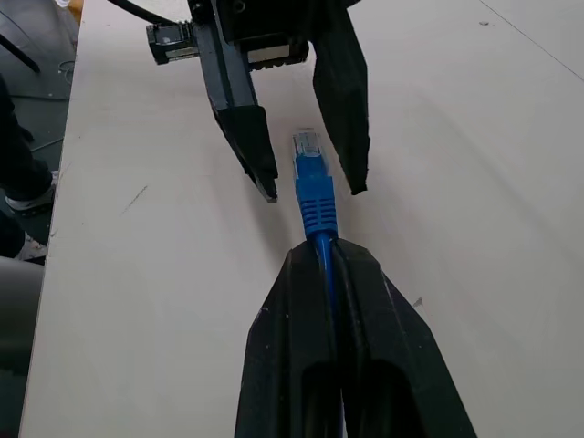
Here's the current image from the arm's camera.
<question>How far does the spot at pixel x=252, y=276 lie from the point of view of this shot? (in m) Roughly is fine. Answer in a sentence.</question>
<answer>The range from the camera to the spot at pixel x=252, y=276 is 0.17 meters.</answer>
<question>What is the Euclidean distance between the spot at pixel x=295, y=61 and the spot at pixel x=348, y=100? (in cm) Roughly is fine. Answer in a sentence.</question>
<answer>A straight line from the spot at pixel x=295, y=61 to the spot at pixel x=348, y=100 would be 5 centimeters long.</answer>
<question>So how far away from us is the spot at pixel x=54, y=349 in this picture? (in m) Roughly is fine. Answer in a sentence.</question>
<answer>The distance from the camera to the spot at pixel x=54, y=349 is 0.15 meters.</answer>
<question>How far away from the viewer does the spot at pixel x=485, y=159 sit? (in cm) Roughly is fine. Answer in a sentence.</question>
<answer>The spot at pixel x=485, y=159 sits 23 centimeters from the camera.</answer>
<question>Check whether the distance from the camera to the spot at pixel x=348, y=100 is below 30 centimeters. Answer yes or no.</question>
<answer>Yes.</answer>
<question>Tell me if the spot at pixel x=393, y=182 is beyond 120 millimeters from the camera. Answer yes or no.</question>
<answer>Yes.</answer>
